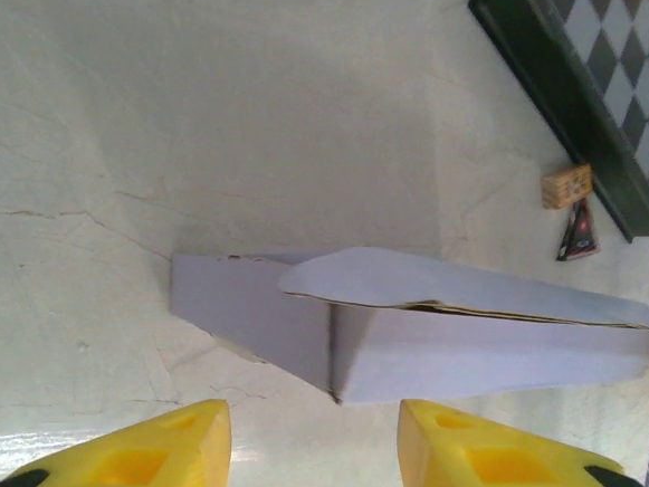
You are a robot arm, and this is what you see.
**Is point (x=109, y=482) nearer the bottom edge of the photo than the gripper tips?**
Yep.

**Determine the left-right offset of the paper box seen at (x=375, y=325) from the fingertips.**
1.4 cm to the right.

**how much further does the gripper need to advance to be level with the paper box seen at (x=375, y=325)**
~1.7 cm.

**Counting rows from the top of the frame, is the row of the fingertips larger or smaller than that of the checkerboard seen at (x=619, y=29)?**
Larger.

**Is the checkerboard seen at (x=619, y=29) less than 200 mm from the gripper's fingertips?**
Nope.

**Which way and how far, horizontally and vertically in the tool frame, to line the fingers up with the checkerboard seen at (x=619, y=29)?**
25.7 cm to the right; 8.4 cm up.

